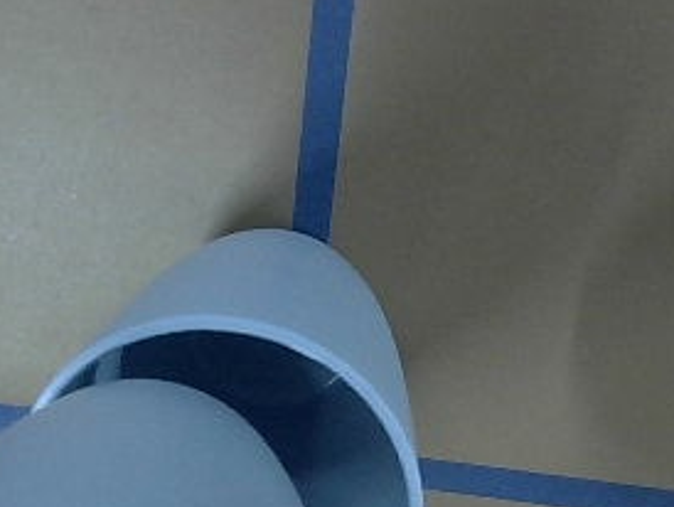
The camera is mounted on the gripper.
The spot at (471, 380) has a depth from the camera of 0.314 meters.
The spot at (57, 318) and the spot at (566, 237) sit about 0.139 meters from each other.
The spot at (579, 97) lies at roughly 0.290 meters from the camera.
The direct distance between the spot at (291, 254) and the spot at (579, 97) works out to 0.082 meters.
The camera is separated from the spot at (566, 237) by 0.300 meters.
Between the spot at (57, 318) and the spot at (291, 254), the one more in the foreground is the spot at (291, 254).
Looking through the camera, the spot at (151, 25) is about 0.290 meters away.
